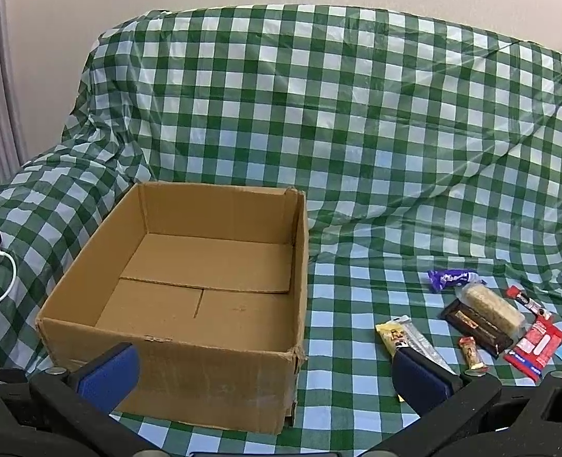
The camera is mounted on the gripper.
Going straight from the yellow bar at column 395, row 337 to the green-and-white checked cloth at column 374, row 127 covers 40.2 cm.
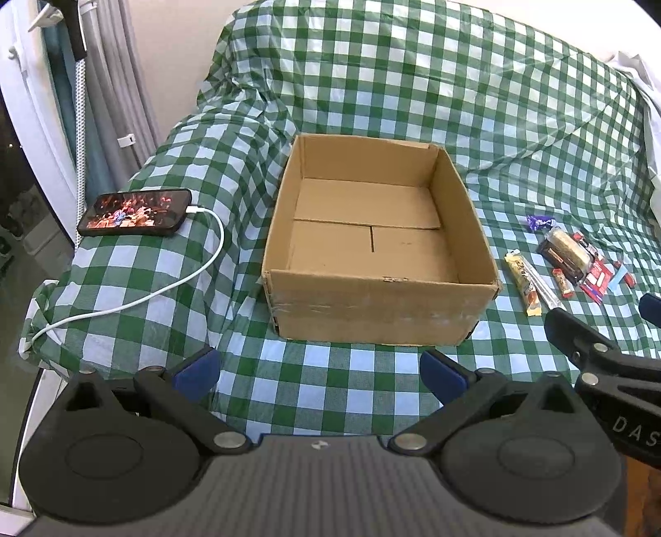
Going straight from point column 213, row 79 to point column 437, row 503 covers 87.2 cm.
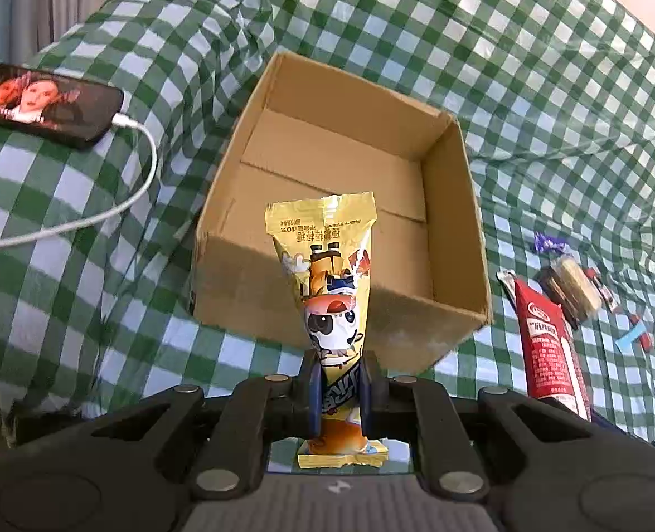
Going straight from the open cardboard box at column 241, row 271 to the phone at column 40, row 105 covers 23.3 cm.
